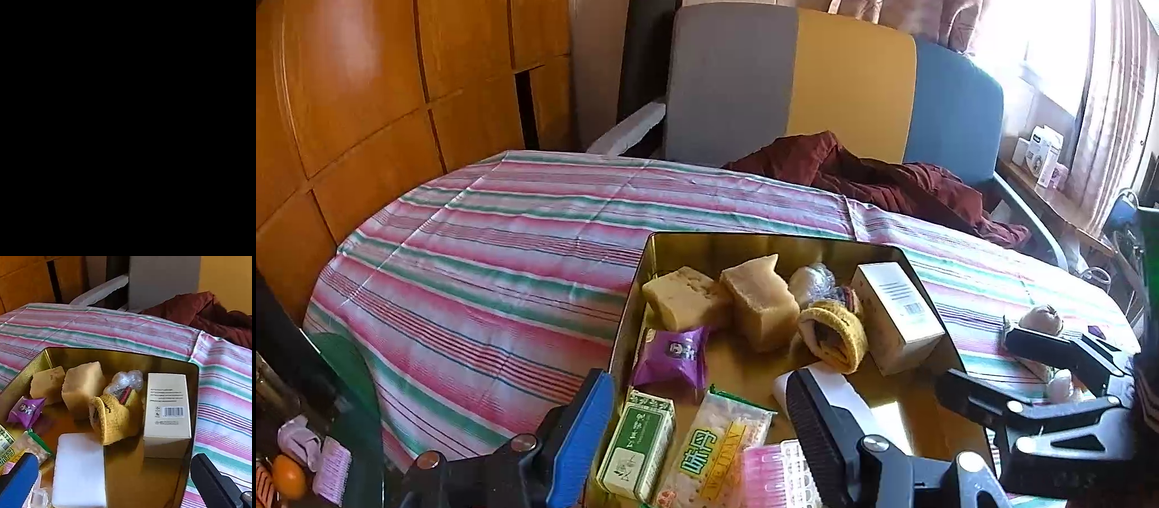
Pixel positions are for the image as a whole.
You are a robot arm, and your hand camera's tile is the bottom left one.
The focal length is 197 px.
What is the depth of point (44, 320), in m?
0.581
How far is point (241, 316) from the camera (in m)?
0.446
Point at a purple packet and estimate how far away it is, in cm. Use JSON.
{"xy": [26, 411], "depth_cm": 27.1}
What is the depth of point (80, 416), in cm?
27.9
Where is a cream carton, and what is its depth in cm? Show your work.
Position in the image: (167, 411)
Opposite edges: (145, 414), (189, 416)
Size in pixels = √((189 - 145)² + (416 - 414)²) = 44 px
True size ≈ 4.9 cm
Depth = focal length × true size / size in pixels = 197 × 4.9 / 44 = 21.9 cm
